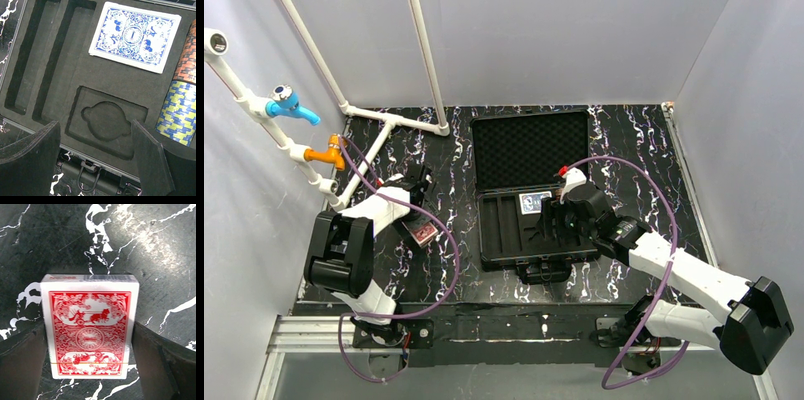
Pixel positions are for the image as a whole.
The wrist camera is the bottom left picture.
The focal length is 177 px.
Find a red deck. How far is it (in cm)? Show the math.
Pixel: (89, 322)
Opposite edges: (45, 326), (133, 326)
Size in pixels = 133 - 45 = 88 px
Real size ≈ 6.3 cm
Depth = focal length * real size / size in pixels = 177 * 6.3 / 88 = 12.7 cm
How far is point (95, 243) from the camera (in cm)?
12.1
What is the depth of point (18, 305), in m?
0.142
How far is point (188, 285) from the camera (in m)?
0.134
